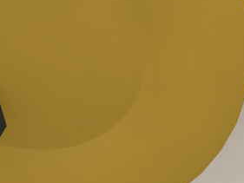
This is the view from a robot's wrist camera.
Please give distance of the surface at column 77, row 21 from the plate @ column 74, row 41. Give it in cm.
0.7 centimeters.

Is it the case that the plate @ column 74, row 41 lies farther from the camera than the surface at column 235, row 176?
No.

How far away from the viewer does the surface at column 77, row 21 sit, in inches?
4.3 inches.

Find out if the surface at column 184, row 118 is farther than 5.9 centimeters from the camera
Yes.

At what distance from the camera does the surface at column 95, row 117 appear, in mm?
130 millimeters.

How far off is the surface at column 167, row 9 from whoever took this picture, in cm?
9.8 centimeters.

